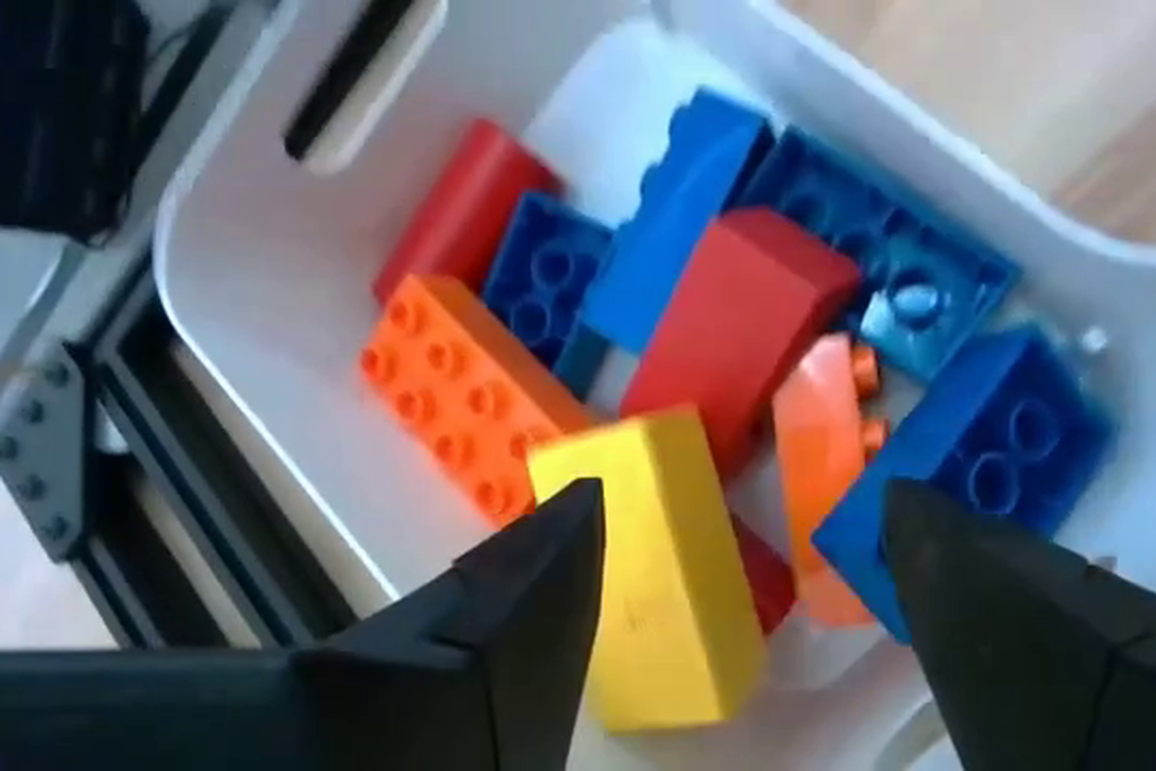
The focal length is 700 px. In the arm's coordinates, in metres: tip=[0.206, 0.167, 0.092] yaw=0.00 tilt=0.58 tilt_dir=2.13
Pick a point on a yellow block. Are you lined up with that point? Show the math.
Yellow block: at (653, 568)
Where the gripper would land: (799, 505)
Gap right in the image ≈ -0.024 m
Gap up in the image ≈ -0.012 m
Image right, in the arm's axes = (cos(yaw), sin(yaw)) = (cos(0.00), sin(0.00)) = (1.000, 0.000)
Image up, in the arm's axes = (-sin(yaw), cos(yaw)) = (0.000, 1.000)
Move = gap right × image right + gap up × image up = -0.024 × (1.000, 0.000) + (-0.012) × (0.000, 1.000) = (-0.024, -0.012) m
Goal = tip + move = (0.206, 0.167) + (-0.024, -0.012) = (0.182, 0.155) m
Length of the move = √((-0.024)² + (-0.012)²) = 0.027 m
Lined up (within 0.02 m)? 0.027 ≥ 0.02, so no
